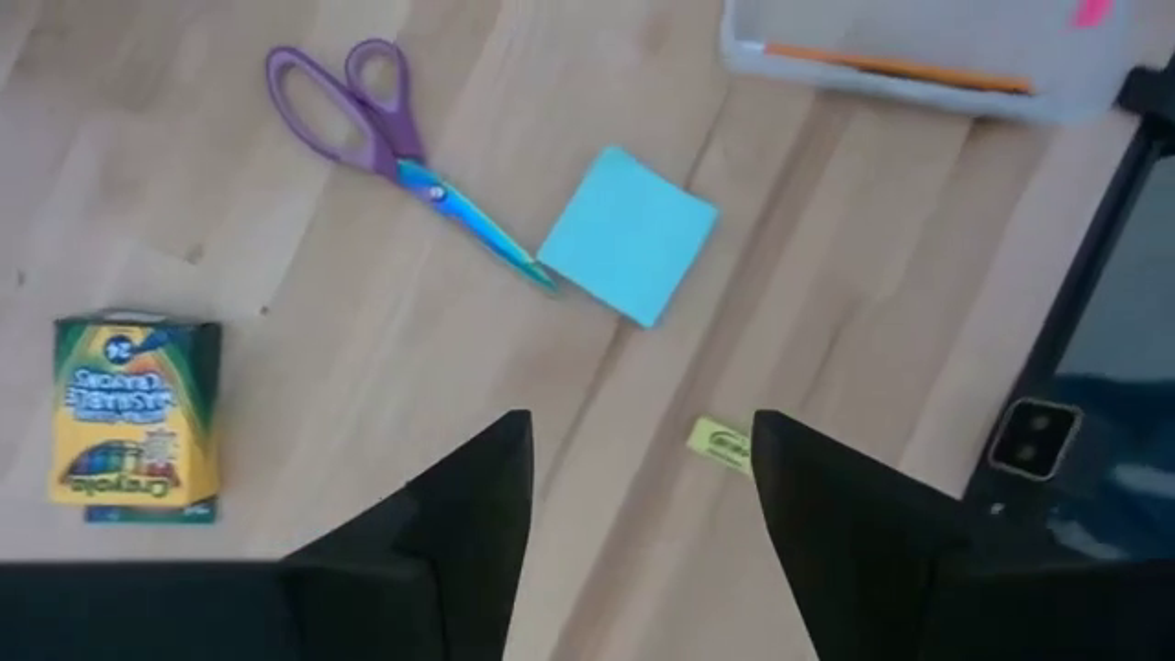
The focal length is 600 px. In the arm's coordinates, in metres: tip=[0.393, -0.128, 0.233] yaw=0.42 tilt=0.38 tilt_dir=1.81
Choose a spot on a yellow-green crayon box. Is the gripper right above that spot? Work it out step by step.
Yellow-green crayon box: pixel (136, 360)
Going straight down, the gripper lands at: (583, 377)
Error right in the image ≈ -0.236 m
Error up in the image ≈ 0.011 m
Image right, in the arm's axes = (cos(yaw), sin(yaw)) = (cos(0.42), sin(0.42)) = (0.913, 0.408)
Image up, in the arm's axes = (-sin(yaw), cos(yaw)) = (-0.408, 0.913)
Move = error right · image right + error up · image up = -0.236 · (0.913, 0.408) + 0.011 · (-0.408, 0.913) = (-0.220, -0.086) m
New position = tip + move = (0.393, -0.128) + (-0.220, -0.086) = (0.173, -0.214) m
Distance to move = √((-0.220)² + (-0.086)²) = 0.236 m
Lined up (within 0.02 m)? 0.236 ≥ 0.02, so no
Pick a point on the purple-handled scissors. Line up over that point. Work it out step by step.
Purple-handled scissors: pixel (390, 155)
Going straight down, the gripper lands at: (583, 377)
Error right in the image ≈ -0.109 m
Error up in the image ≈ 0.126 m
Image right, in the arm's axes = (cos(yaw), sin(yaw)) = (cos(0.42), sin(0.42)) = (0.913, 0.408)
Image up, in the arm's axes = (-sin(yaw), cos(yaw)) = (-0.408, 0.913)
Move = error right · image right + error up · image up = -0.109 · (0.913, 0.408) + 0.126 · (-0.408, 0.913) = (-0.151, 0.071) m
New position = tip + move = (0.393, -0.128) + (-0.151, 0.071) = (0.242, -0.057) m
Distance to move = √((-0.151)² + 0.071²) = 0.167 m
Lined up to begin with (within 0.02 m)? 0.167 ≥ 0.02, so no
